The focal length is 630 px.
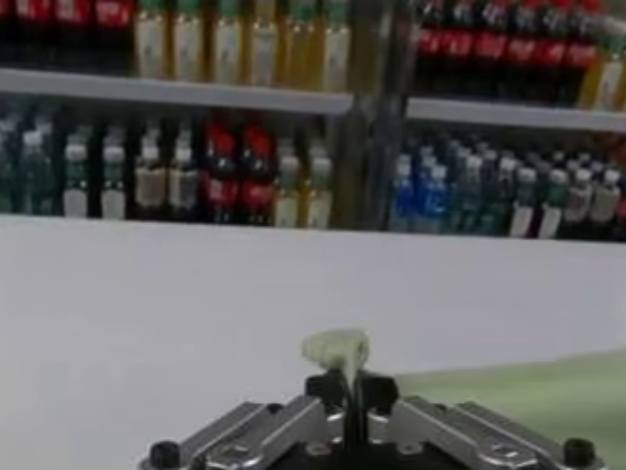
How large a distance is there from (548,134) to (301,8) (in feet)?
2.534

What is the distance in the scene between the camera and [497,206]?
1437 mm

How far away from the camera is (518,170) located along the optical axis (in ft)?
4.724

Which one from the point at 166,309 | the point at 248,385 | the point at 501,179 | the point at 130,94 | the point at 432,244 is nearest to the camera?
the point at 248,385

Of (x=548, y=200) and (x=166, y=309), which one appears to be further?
(x=548, y=200)

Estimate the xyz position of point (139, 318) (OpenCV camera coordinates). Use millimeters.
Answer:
(-102, 49, 369)

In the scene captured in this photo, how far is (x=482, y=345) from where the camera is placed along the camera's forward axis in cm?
38.8

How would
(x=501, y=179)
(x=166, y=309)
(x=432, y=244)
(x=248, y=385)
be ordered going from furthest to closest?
(x=501, y=179) > (x=432, y=244) > (x=166, y=309) > (x=248, y=385)

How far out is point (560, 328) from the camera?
1.369 feet

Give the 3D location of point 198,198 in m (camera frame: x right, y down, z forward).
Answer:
(-0.243, -0.077, 1.338)

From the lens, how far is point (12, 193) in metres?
1.248

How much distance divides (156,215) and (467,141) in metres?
0.765

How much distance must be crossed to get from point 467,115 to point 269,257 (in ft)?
3.166

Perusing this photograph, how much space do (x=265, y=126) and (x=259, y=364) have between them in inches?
44.96

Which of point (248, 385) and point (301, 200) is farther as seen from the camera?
point (301, 200)

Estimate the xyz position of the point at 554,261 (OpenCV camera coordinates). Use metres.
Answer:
(0.195, 0.021, 0.506)

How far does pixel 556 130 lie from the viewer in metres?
1.622

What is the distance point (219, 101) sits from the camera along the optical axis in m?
1.223

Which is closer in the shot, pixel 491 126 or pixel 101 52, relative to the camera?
pixel 101 52

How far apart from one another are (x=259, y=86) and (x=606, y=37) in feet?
2.478

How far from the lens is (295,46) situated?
1.248 m

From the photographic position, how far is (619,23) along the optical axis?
1.338 m

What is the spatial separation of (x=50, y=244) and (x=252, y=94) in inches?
33.02
